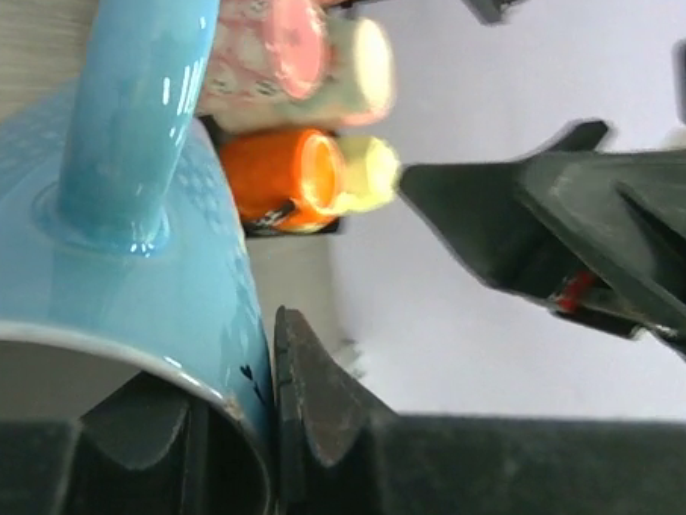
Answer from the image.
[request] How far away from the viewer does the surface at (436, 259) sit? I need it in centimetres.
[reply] ~84.3 centimetres
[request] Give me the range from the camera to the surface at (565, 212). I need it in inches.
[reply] ~8.7 inches
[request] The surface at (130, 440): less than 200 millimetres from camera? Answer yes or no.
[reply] yes
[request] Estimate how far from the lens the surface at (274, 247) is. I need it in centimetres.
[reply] ~71.8 centimetres
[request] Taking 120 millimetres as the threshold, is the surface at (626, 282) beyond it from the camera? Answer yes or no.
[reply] yes
